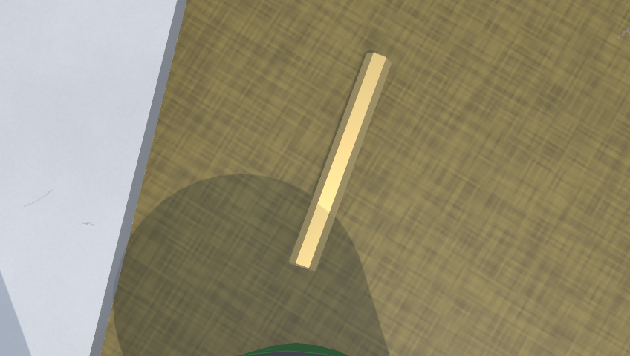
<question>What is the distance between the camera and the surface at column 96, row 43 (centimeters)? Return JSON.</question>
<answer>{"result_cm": 25.8}</answer>
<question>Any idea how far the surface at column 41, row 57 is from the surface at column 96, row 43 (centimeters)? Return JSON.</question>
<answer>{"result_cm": 1.5}</answer>
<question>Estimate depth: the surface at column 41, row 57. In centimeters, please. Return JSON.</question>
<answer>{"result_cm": 25.7}</answer>
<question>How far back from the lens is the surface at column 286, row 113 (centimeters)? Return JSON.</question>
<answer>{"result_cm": 26.8}</answer>
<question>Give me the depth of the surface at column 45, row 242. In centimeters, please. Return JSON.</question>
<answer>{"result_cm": 24.8}</answer>
